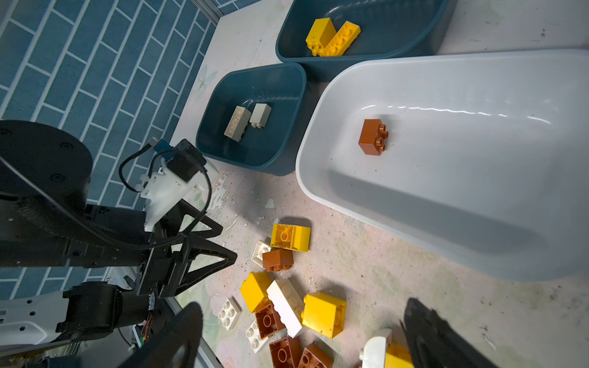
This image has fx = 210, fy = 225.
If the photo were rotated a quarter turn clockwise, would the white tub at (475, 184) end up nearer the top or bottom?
Bottom
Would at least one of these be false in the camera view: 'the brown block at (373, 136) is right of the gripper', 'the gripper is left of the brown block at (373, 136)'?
No
